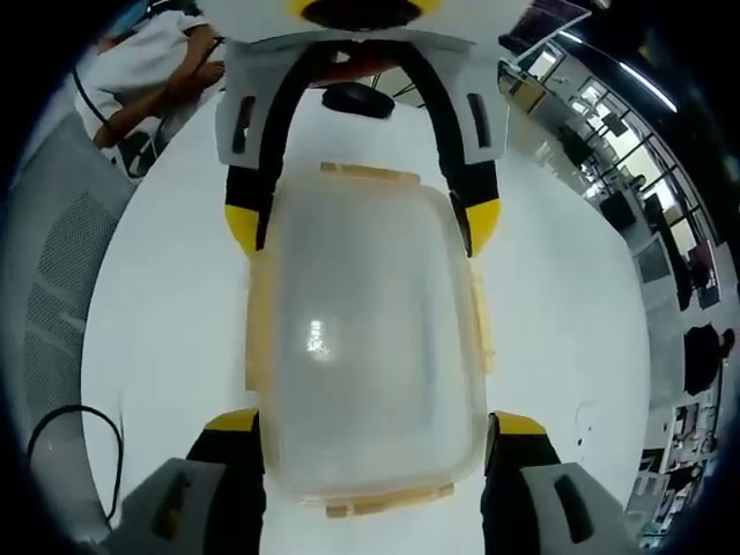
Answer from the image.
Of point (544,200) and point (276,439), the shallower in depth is point (276,439).
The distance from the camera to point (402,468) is 12 cm.
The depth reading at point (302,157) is 22 cm.
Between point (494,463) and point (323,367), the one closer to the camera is point (494,463).
